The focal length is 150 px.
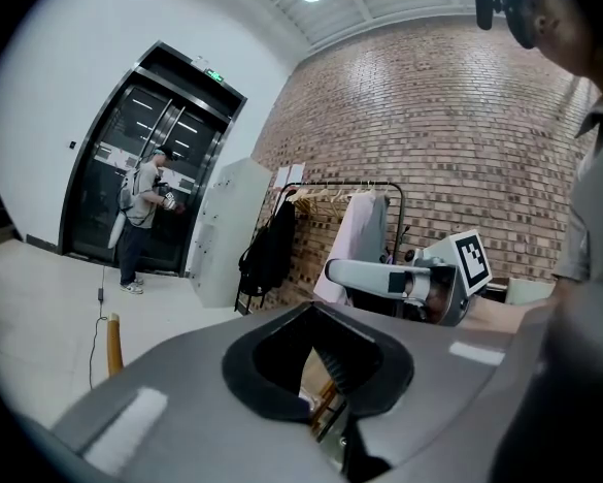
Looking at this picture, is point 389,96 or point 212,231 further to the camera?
point 212,231

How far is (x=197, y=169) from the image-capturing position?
6.904 feet

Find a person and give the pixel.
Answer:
(139, 222)

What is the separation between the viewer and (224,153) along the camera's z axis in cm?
219.5

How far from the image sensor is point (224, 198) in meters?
1.74

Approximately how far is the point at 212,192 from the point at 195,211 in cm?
78.6

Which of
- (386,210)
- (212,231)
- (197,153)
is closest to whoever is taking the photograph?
(386,210)

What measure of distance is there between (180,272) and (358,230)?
102.40 inches

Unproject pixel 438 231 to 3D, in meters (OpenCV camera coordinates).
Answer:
(0.842, -0.047, 0.763)

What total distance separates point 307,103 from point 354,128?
115.9 centimetres

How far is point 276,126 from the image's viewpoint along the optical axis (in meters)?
2.19

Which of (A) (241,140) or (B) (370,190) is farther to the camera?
(A) (241,140)

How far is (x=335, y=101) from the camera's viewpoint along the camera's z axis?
1.47 meters

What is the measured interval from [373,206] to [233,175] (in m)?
1.72

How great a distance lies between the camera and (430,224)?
2.622 ft

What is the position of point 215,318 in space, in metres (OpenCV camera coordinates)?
(-0.931, 0.844, 1.517)

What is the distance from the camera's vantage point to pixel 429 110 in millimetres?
799

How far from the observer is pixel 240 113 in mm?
2155
